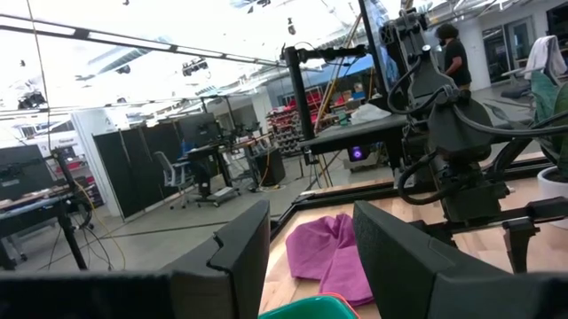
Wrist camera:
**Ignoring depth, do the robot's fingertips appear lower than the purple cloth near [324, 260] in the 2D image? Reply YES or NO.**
NO

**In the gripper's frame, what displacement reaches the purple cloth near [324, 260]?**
5.5 cm to the right / 28.0 cm down / 31.9 cm forward

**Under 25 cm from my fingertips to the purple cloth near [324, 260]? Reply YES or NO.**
NO

